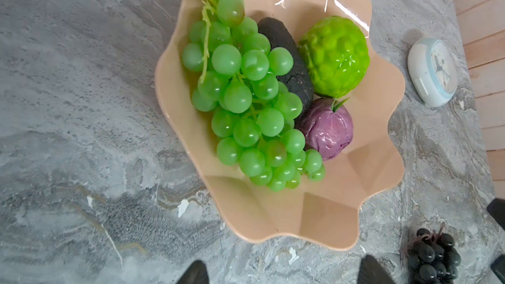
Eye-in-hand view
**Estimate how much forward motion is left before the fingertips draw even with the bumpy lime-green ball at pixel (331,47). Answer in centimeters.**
Roughly 16 centimeters ahead of the tips.

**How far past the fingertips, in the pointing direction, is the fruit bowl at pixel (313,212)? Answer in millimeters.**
109 millimeters more.

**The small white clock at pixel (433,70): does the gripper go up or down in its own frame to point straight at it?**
For pointing at the small white clock at pixel (433,70), the required vertical shift in the gripper frame is down.

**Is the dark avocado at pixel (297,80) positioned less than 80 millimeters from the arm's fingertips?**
no

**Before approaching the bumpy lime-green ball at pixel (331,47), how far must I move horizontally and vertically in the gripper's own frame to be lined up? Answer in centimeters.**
Move 4 centimeters to the right and 4 centimeters up.

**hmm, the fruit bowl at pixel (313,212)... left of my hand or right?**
Easy: right.

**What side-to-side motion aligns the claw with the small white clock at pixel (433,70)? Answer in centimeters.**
Close to 22 centimeters to the right.

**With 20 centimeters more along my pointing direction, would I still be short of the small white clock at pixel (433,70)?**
yes

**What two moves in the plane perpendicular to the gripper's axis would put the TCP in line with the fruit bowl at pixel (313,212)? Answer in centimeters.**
The sideways and vertical offset from the gripper's axis to the fruit bowl at pixel (313,212) is 2 centimeters to the right and 8 centimeters down.

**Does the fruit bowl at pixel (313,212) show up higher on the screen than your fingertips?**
Yes.

